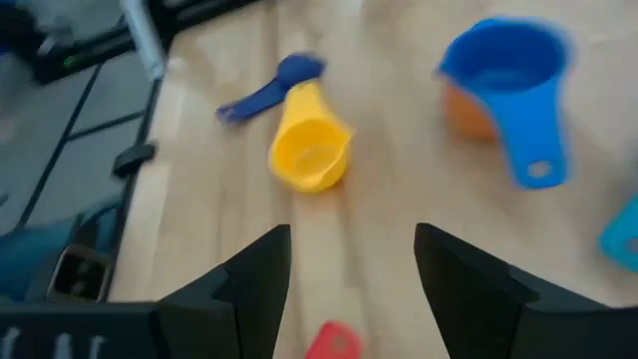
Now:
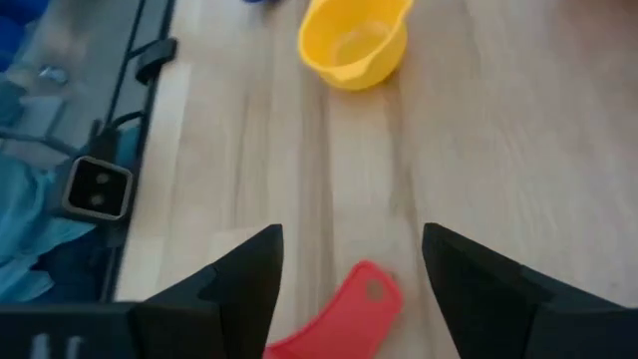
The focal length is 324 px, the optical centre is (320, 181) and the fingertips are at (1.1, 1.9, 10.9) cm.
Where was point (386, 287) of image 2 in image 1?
[346, 340]
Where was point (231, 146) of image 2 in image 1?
[210, 234]
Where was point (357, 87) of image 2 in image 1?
[315, 190]
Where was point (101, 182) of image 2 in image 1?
[81, 272]
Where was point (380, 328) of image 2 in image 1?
out of view
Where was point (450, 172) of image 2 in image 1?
[386, 253]
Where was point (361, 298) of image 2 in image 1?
[328, 350]
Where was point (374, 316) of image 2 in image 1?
out of view
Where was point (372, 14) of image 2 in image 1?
[324, 139]
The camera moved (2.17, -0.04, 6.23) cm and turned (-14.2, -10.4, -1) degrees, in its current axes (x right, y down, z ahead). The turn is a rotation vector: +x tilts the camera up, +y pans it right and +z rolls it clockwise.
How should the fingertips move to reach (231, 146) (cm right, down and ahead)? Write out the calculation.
Same point in image 1: (210, 234)
Lens distortion: small
With the camera's turn undone = (210, 234) rotated by (14.2, 10.4, 1) degrees = (273, 151)
Disparity in x = 273 - 231 = 42 px
Pixels from centre = 273 - 320 = -47 px
Depth = (focal length * move right - pixels from centre * move ahead) / disparity = (324 * 2.17 - (-47) * 6.23) / 42 = (703.08 - (-292.81)) / 42 = 995.89 / 42 = 23.7 cm
Right of the camera = (x - centre x) * depth / focal length = (231 - 320) * 23.7 / 324 = -6.5 cm
Down from the camera = (y - centre y) * depth / focal length = (146 - 181) * 23.7 / 324 = -2.6 cm
From the fingertips = (right, down, depth) - fingertips = (-6.5, -2.6, 23.7) - (1.1, 1.9, 10.9) = (-7.6, -4.5, 12.8) cm
Between the fingers? no
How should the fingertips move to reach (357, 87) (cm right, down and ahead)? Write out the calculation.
Same point in image 1: (315, 190)
Lens distortion: small, but the point shifts too little to triangulate reliably
Estimated depth ≈ 19.3 cm
Right of the camera = (x - centre x) * depth / focal length = (357 - 320) * 19.3 / 324 = 2.2 cm
Down from the camera = (y - centre y) * depth / focal length = (87 - 181) * 19.3 / 324 = -5.6 cm
From the fingertips = (right, down, depth) - fingertips = (2.2, -5.6, 19.3) - (1.1, 1.9, 10.9) = (1.1, -7.5, 8.4) cm
Between the fingers? no
